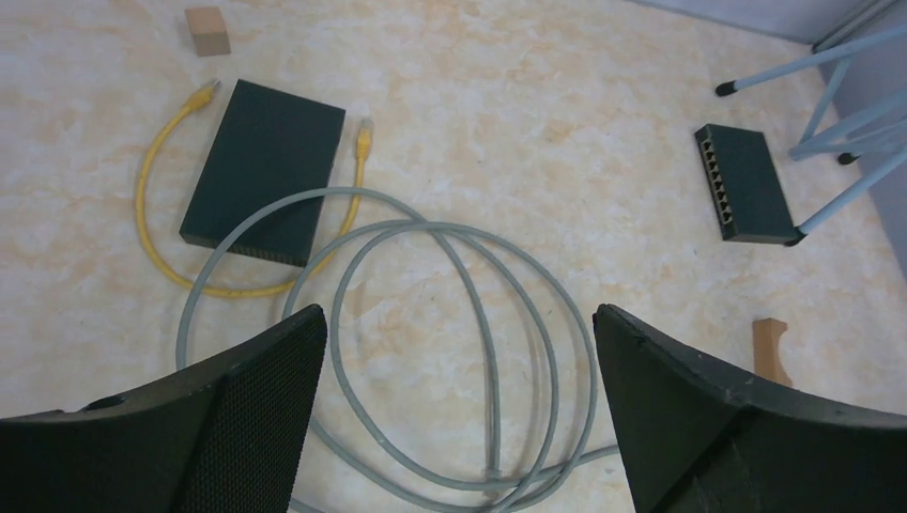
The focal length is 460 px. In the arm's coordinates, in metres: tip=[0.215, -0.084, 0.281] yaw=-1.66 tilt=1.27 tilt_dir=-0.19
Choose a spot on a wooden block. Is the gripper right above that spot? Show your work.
Wooden block: pixel (215, 43)
Spot straight below the gripper: (363, 396)
Gap right in the picture ≈ -0.169 m
Gap up in the picture ≈ 0.317 m
Picture right, in the arm's axes = (cos(yaw), sin(yaw)) = (cos(-1.66), sin(-1.66)) = (-0.089, -0.996)
Picture up, in the arm's axes = (-sin(yaw), cos(yaw)) = (0.996, -0.089)
Move = gap right · picture right + gap up · picture up = -0.169 · (-0.089, -0.996) + 0.317 · (0.996, -0.089) = (0.331, 0.140) m
Target = tip + move = (0.215, -0.084) + (0.331, 0.140) = (0.546, 0.056) m
Length of the move = √(0.331² + 0.140²) = 0.359 m
Lined up (within 0.02 m)? 0.359 ≥ 0.02, so no
